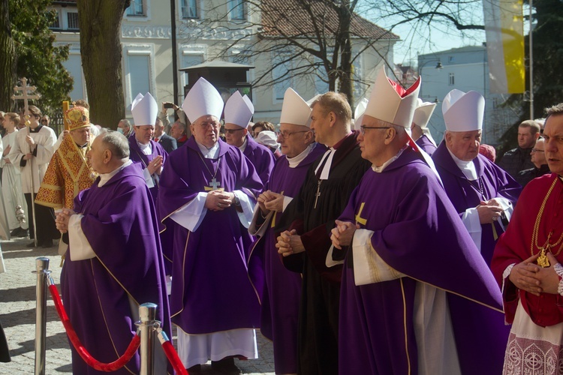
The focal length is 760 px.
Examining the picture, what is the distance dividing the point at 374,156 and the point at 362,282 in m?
0.71

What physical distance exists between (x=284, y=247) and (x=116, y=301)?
4.14ft

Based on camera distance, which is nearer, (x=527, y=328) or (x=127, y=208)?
(x=527, y=328)

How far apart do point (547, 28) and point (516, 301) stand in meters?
20.2

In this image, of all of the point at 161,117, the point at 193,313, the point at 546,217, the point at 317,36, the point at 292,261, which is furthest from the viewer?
the point at 317,36

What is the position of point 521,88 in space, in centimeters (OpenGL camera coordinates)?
(379, 156, -1205)

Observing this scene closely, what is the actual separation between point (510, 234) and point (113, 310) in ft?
9.03

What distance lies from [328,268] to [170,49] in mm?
35534

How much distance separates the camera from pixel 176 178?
265 inches

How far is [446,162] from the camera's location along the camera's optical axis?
5.62 m

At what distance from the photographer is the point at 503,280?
3729mm

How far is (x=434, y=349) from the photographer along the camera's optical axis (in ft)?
12.8

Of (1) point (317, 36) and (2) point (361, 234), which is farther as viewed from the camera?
(1) point (317, 36)

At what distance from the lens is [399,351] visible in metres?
3.90

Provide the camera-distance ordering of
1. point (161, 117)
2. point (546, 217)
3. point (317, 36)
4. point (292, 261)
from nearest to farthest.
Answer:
point (546, 217), point (292, 261), point (161, 117), point (317, 36)

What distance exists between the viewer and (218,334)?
666 centimetres

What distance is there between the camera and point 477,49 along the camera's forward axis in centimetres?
6494

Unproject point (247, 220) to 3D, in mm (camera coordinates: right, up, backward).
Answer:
(-304, -298, -6785)

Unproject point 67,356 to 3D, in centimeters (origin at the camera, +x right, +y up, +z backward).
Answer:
(-196, -155, -700)

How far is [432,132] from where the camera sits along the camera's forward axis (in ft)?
146

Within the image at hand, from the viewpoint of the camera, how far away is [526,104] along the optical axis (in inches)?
869

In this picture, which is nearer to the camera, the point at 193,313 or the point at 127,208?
the point at 127,208

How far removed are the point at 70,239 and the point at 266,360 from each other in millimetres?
2500
